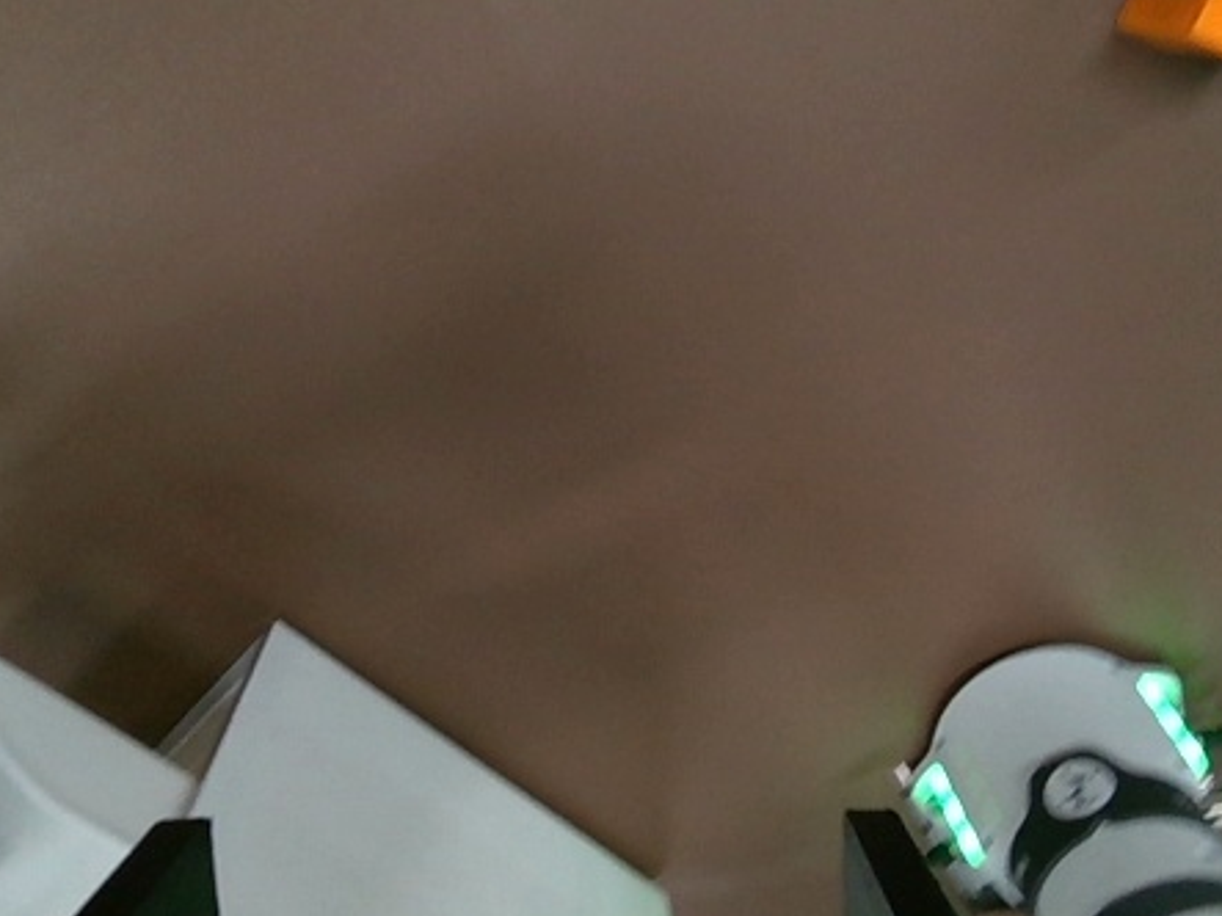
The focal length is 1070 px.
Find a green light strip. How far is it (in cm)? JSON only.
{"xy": [936, 795], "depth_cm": 72.1}
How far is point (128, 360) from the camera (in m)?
0.607
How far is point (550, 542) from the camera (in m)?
0.661
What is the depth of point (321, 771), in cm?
59.2
